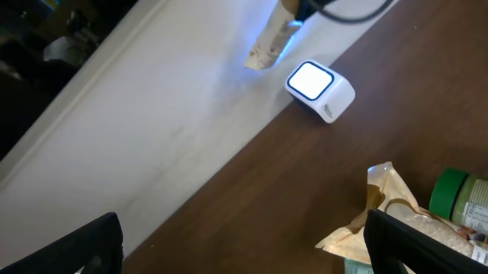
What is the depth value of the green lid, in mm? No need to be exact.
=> 305 mm
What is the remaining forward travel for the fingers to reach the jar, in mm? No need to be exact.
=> 155 mm
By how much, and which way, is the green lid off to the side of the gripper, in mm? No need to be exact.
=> right: 260 mm
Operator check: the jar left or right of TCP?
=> right
